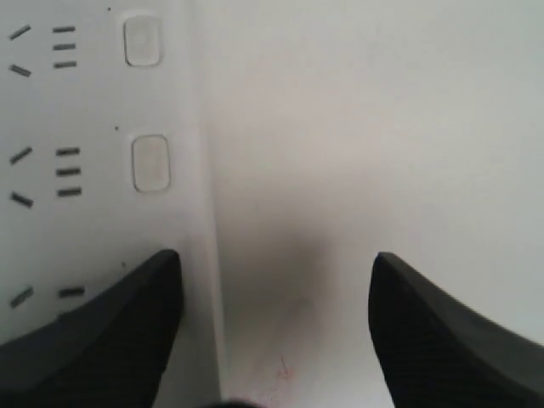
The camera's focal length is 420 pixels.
From the hand's current position, the strip at [25, 152] is to the left.
The camera sees the strip at [25, 152] at a depth of 12.9 cm.
